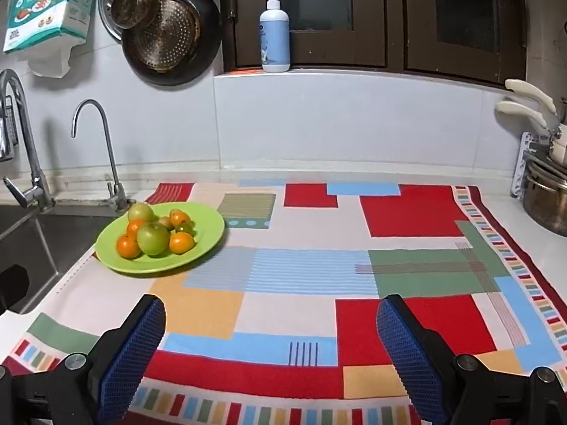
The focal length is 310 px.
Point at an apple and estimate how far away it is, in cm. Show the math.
Location: (153, 237)
Opposite edges: (153, 222), (153, 256)
Size in pixels = 256 - 222 = 34 px
Actual size: about 4.9 cm
Distance = focal length * actual size / size in pixels = 310 * 4.9 / 34 = 44.7 cm
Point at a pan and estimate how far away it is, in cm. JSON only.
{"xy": [172, 50], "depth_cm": 54.2}
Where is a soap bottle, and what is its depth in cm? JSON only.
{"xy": [273, 28], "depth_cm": 54.9}
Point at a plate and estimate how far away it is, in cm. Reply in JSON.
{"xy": [209, 223], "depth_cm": 52.4}
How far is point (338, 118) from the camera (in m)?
0.618
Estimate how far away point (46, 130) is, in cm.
69.6
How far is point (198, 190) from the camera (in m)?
0.678
